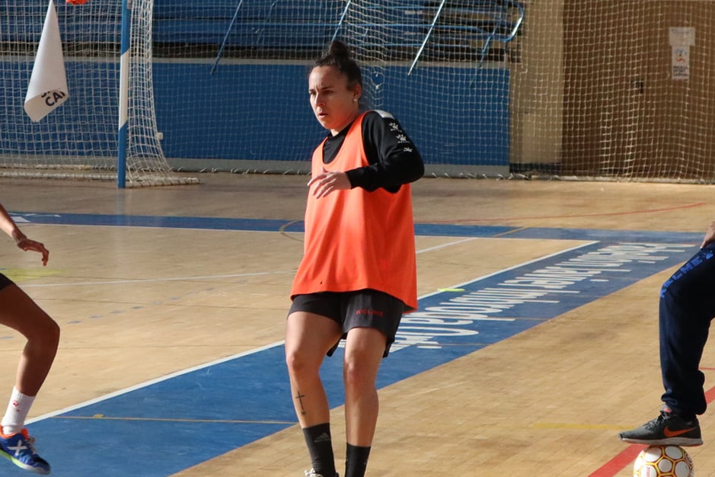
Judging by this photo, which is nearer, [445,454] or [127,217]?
[445,454]

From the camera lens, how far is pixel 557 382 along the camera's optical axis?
27.3 feet

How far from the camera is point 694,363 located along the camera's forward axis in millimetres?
6132

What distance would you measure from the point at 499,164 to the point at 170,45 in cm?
498

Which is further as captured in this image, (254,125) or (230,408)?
(254,125)

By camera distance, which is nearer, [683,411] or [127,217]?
[683,411]

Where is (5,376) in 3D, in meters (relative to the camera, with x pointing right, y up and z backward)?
(-1.76, -0.69, -8.11)

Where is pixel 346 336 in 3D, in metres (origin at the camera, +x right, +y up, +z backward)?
(-0.04, -0.34, -5.65)

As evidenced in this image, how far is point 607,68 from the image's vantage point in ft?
76.3

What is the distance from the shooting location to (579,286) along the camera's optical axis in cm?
1212

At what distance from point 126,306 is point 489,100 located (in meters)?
12.8

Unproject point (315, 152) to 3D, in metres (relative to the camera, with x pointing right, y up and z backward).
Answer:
(-0.14, 0.30, -5.66)

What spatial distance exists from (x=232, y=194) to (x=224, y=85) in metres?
3.93

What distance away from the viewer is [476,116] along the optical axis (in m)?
22.9

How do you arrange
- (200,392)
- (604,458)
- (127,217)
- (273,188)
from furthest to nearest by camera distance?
(273,188)
(127,217)
(200,392)
(604,458)

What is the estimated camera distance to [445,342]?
9.56 m

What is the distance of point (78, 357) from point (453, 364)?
6.59 feet

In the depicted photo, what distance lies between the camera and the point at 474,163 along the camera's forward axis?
22955mm

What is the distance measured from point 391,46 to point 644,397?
15.3 m

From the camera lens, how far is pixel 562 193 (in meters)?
20.6

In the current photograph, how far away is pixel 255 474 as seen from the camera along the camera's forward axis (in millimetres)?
6308

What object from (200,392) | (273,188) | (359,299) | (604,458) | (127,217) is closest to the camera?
(359,299)

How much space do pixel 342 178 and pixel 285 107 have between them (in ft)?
58.4
